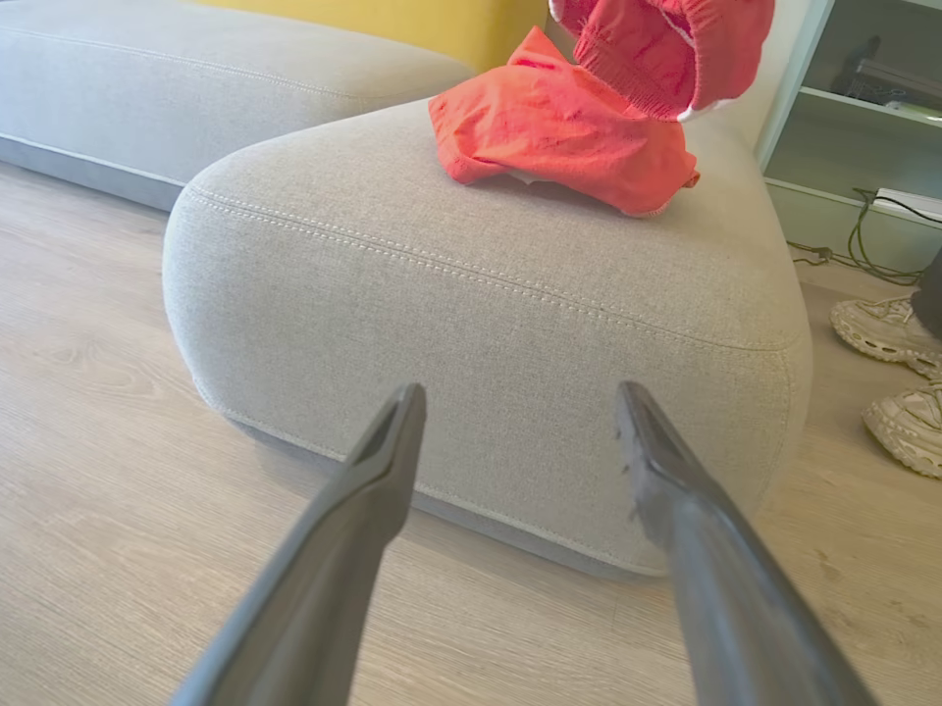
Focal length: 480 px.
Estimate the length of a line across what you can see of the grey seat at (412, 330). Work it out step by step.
True span ≈ 55.2 cm
Endpoints: (168, 316), (812, 353)
Span in pixels = √((812 - 168)² + (353 - 316)²) = 645 px
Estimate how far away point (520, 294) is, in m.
0.338
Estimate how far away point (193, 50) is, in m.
0.805
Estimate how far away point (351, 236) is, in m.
0.363
